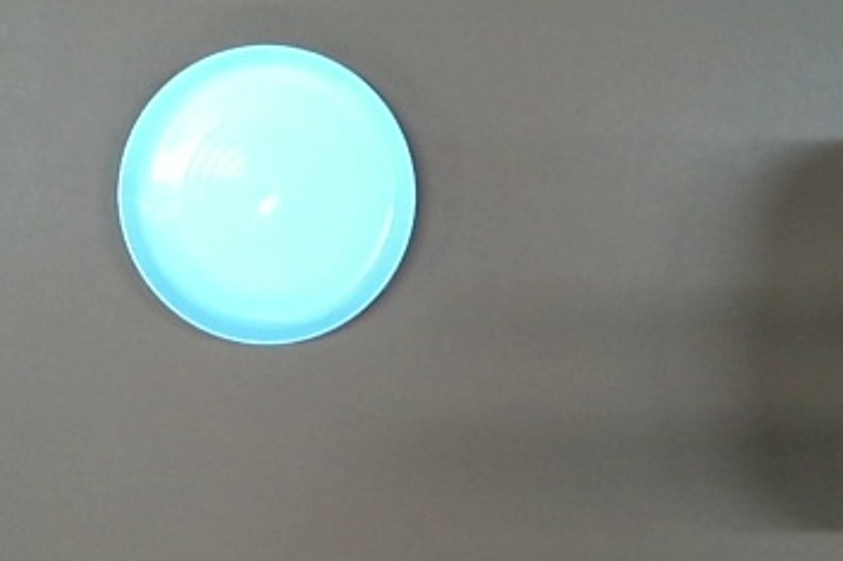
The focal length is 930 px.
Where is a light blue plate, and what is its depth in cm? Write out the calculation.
Position in the image: (271, 194)
Opposite edges: (118, 195), (416, 195)
Apparent span = 416 - 118 = 298 px
Physical span ~ 18.7 cm
Depth = focal length * physical span / apparent span = 930 * 18.7 / 298 = 58.4 cm
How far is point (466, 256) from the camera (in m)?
0.60
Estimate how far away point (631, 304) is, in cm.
59.9
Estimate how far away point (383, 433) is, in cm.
60.8
